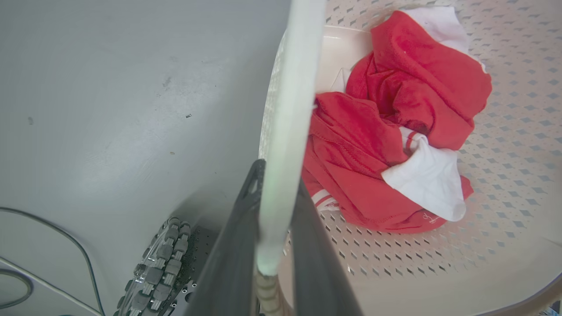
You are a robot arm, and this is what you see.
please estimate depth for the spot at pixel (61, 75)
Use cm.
34.3 centimeters
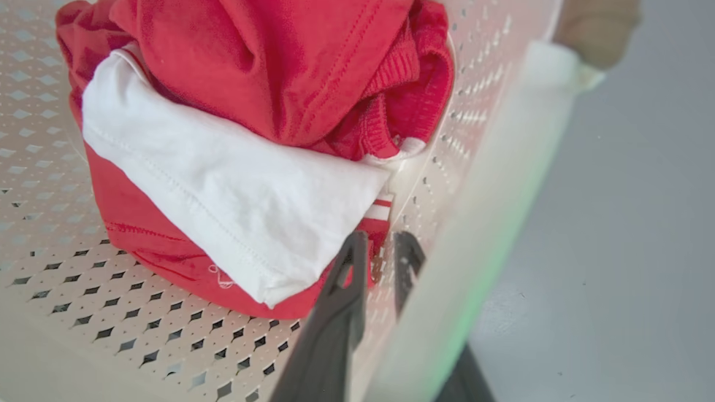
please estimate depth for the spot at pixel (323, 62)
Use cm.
16.7 centimeters
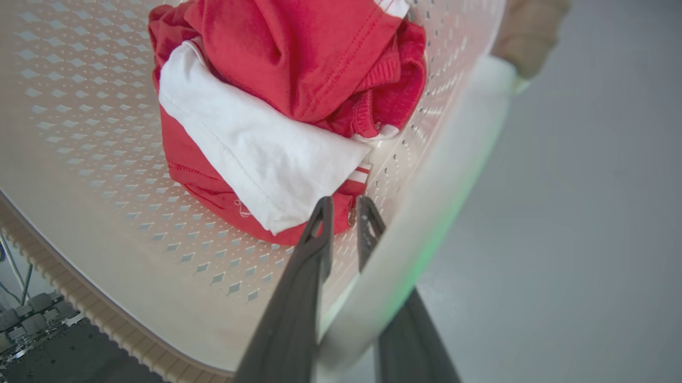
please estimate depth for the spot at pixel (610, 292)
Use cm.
22.7 centimeters
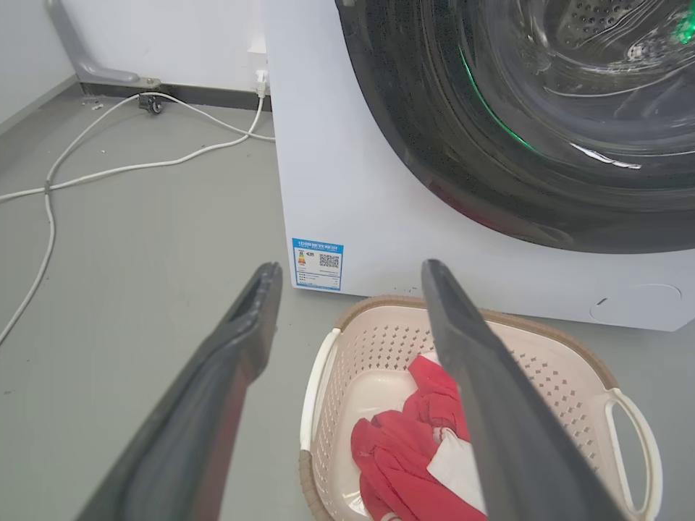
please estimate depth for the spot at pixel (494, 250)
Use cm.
44.6 centimeters
